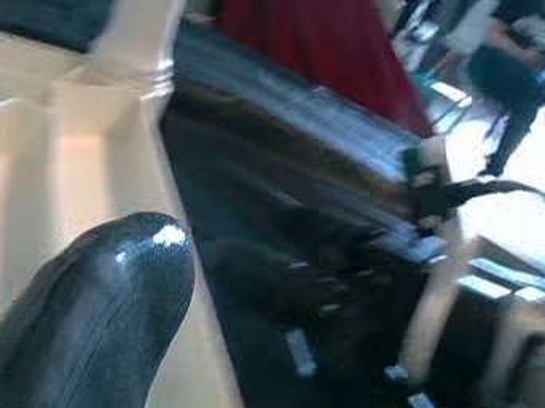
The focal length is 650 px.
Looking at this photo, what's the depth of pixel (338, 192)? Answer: 50.7cm.
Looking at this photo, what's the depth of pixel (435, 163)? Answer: 26.6cm.
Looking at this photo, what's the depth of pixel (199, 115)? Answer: 54.5cm.
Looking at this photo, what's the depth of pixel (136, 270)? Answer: 8.3cm.
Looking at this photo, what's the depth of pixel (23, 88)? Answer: 36.6cm.
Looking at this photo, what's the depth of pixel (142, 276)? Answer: 8.4cm.
